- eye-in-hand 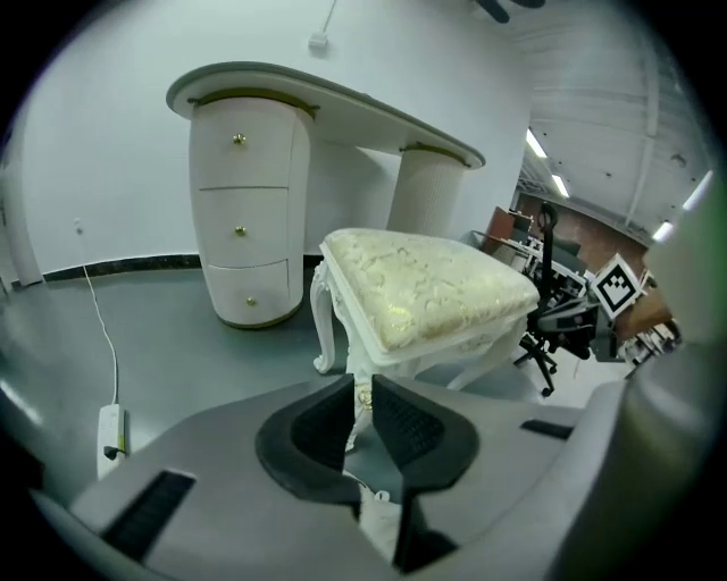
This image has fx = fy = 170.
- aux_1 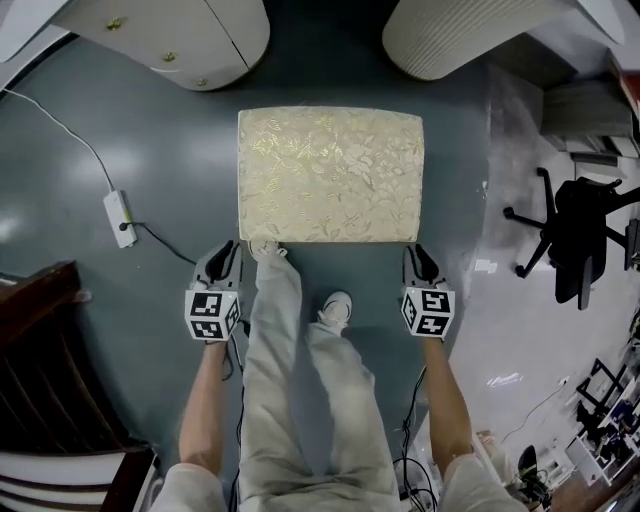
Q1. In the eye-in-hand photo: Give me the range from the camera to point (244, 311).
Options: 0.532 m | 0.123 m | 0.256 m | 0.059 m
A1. 0.532 m

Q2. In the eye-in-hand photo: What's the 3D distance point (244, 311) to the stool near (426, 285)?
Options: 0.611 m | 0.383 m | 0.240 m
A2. 0.611 m

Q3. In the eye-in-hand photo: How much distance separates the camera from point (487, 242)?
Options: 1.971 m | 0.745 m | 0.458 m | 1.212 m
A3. 1.212 m

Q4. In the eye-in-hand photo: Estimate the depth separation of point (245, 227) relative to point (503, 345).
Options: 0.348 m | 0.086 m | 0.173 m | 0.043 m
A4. 0.086 m

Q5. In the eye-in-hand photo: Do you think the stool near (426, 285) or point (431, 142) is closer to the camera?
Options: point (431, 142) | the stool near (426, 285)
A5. the stool near (426, 285)

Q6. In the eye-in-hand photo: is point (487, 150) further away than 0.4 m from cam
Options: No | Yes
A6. Yes

